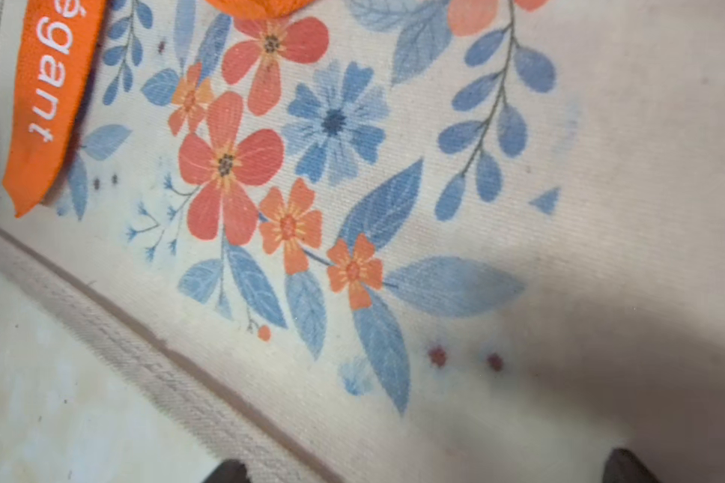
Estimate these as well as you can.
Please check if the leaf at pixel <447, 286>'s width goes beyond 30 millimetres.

No.

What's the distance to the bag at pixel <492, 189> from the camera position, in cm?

11.7 centimetres.

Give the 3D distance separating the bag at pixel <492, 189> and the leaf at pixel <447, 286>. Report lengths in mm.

25 millimetres.

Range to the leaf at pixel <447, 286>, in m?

0.122 metres.

